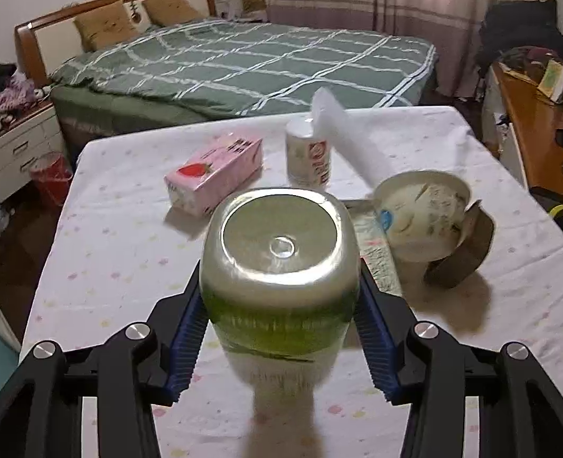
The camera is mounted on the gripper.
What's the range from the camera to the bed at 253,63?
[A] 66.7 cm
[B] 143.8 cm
[B] 143.8 cm
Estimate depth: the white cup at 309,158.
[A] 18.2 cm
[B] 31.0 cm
[B] 31.0 cm
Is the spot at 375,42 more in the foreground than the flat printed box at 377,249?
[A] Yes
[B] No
[B] No
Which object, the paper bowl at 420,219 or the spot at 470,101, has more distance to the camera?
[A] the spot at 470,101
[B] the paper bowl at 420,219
[A] the spot at 470,101
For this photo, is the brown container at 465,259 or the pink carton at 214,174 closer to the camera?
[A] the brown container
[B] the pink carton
[A] the brown container
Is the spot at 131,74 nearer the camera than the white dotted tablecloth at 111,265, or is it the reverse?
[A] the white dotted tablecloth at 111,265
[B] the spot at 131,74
[A] the white dotted tablecloth at 111,265
